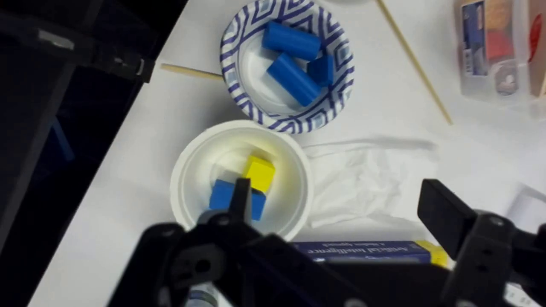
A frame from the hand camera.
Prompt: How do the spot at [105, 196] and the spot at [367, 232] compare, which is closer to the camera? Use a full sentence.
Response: In the comparison between the spot at [105, 196] and the spot at [367, 232], the closer to the camera is the spot at [105, 196].

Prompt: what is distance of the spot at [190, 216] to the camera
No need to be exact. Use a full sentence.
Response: Relative to the camera, the spot at [190, 216] sits at a depth of 35 cm.

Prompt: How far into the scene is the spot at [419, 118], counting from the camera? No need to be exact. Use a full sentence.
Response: Measured from the camera, the spot at [419, 118] is 43 cm away.

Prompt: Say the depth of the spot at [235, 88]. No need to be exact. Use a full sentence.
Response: Looking through the camera, the spot at [235, 88] is about 33 cm away.

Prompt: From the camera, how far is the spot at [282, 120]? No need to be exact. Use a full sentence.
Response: The camera sees the spot at [282, 120] at a depth of 34 cm.

